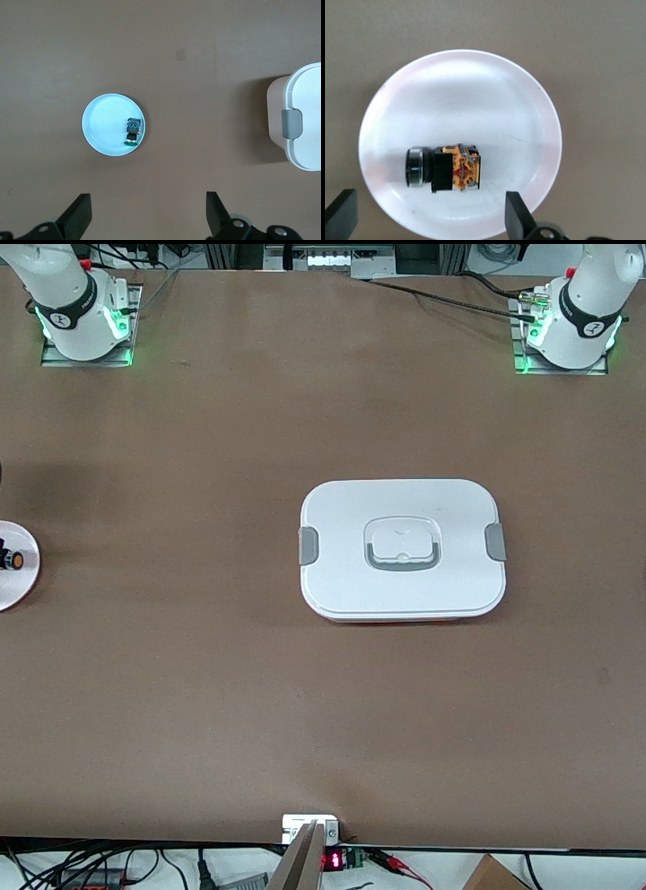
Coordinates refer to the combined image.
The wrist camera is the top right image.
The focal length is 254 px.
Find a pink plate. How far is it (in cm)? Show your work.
Position in the image: (461, 95)
Edge pixels: (376, 202), (542, 88)
Span in the image = √((542 - 376)² + (202 - 88)²) = 201 px
Real span ≈ 18.4 cm
Distance from the camera = focal length · real span / span in the image = 254 · 18.4 / 201 = 23.3 cm
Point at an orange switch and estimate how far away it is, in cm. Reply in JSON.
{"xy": [445, 168], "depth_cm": 22.0}
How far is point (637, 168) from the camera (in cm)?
26.0
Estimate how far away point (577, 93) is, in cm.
24.4
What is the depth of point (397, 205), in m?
0.246
